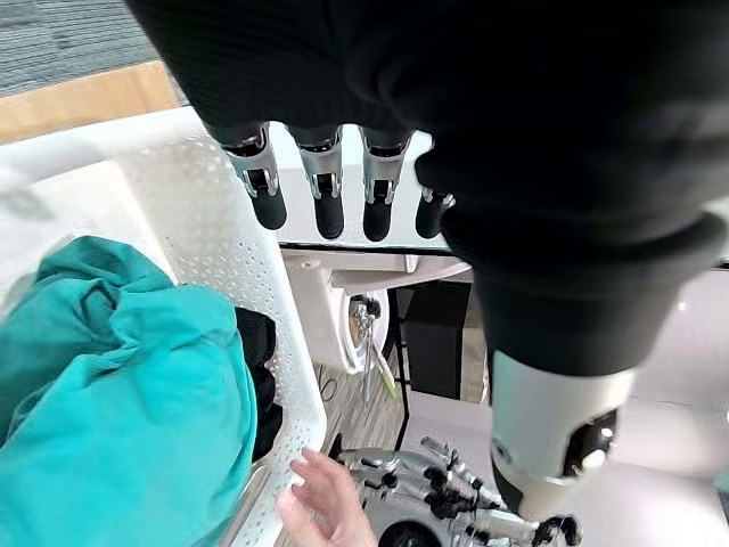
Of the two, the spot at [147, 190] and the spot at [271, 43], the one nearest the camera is the spot at [271, 43].
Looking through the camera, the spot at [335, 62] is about 6.6 centimeters away.
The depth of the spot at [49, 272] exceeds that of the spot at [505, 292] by 17.2 centimeters.
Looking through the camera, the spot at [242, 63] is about 7.1 centimeters away.
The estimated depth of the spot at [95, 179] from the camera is 28.4 centimeters.
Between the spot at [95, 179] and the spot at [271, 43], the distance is 30.3 centimeters.
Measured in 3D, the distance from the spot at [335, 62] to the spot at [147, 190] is 31.5 centimeters.
